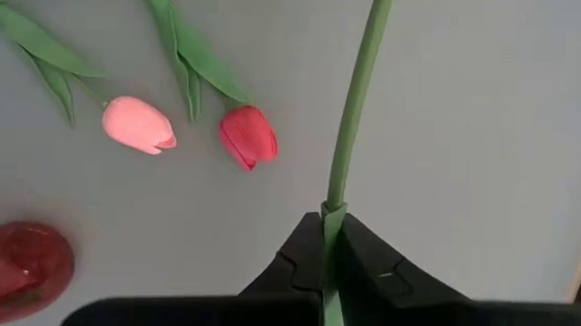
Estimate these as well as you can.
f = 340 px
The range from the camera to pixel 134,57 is 24 cm.
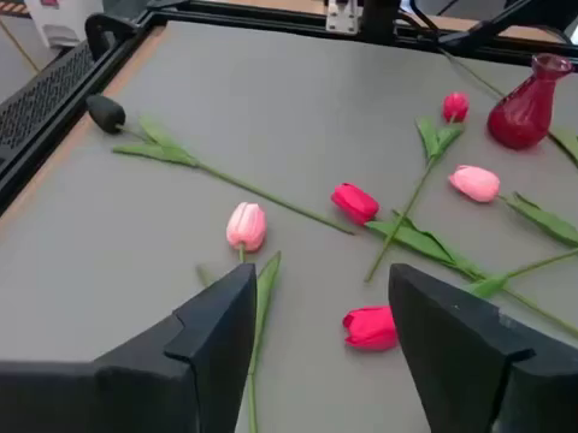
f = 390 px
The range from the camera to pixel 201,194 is 39 cm.
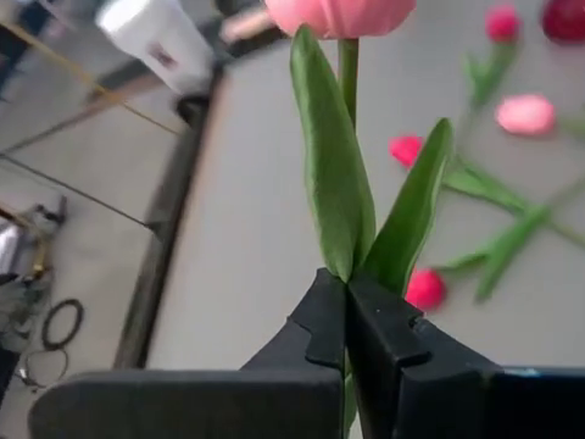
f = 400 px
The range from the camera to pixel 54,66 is 459 cm.
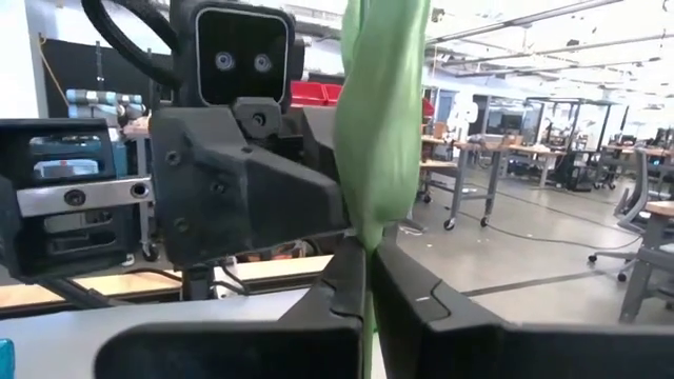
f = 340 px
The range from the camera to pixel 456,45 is 544 cm.
